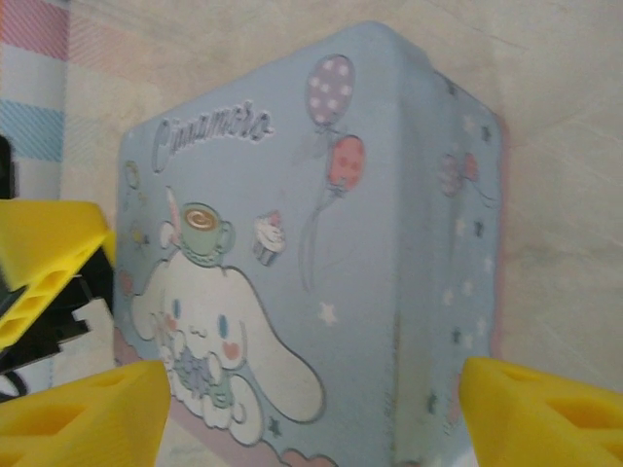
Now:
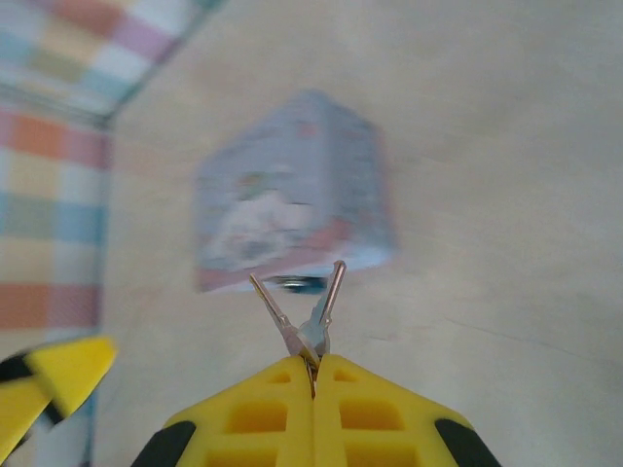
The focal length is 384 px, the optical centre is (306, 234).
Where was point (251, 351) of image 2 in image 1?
hidden
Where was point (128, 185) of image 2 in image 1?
[87, 93]
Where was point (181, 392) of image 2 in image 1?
hidden
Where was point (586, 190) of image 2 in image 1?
out of view
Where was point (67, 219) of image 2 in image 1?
[17, 123]
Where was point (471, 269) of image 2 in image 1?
out of view
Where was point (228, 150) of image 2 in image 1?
[175, 125]
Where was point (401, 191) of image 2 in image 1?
[555, 310]
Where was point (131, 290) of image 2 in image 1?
hidden
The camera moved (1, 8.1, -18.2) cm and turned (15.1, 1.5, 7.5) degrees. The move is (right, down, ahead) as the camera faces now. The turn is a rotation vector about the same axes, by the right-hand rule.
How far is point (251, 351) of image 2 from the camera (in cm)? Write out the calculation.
In image 1: hidden, so can't triangulate
Estimated depth ≈ 40.6 cm
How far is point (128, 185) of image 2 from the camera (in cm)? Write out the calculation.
In image 1: (87, 93)
Lens distortion: small
Corrected for the turn = (87, 93) rotated by (-15.1, -1.5, -7.5) degrees = (75, 227)
Disparity in x = 75 - 128 = -53 px
Pixels from centre = 75 - 306 = -231 px
Depth = (focal length · move right - pixels from centre · move ahead) / disparity = (384 · 1 - (-231) · (-18.2)) / (-53) = (384 - 4204.2) / (-53) = -3820.2 / (-53) = 72.1 cm
